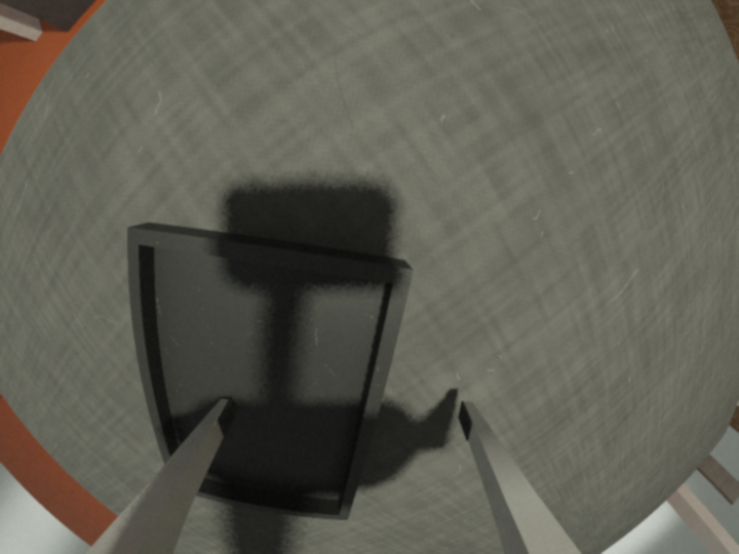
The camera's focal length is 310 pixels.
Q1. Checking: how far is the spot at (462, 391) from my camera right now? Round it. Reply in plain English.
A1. The camera's distance to the spot at (462, 391) comes out to 13 centimetres.

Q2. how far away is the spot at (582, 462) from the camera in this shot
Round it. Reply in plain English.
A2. Seen from the camera, the spot at (582, 462) lies at a depth of 16 centimetres.

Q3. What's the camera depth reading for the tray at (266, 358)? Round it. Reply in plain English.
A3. The tray at (266, 358) sits 11 centimetres from the camera.

